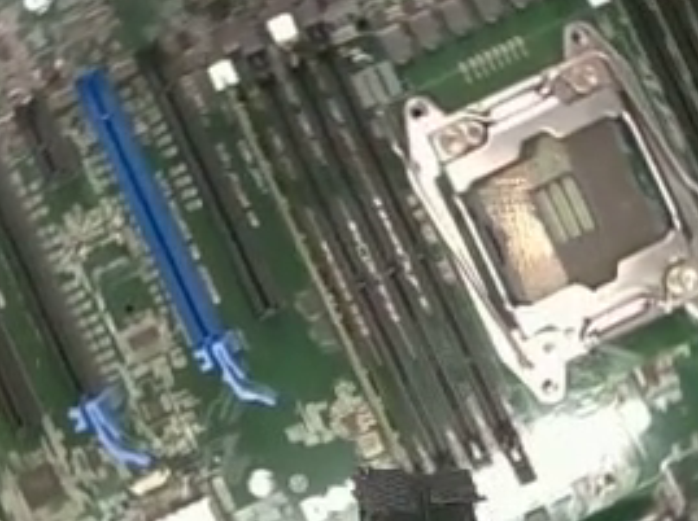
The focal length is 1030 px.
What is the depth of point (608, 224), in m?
0.316
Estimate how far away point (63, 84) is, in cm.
31.9
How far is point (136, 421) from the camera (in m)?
0.313
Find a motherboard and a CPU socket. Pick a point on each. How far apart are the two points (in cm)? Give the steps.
Motherboard: pixel (411, 143), depth ~ 31.8 cm
CPU socket: pixel (579, 226), depth ~ 31.9 cm
Gap across the image ~ 5.9 cm
Depth gap = 31.9 - 31.8 = 0.1 cm
Total distance = sqrt(gap across the image**2 + depth gap**2) = sqrt(5.9**2 + 0.1**2) = 5.9 cm
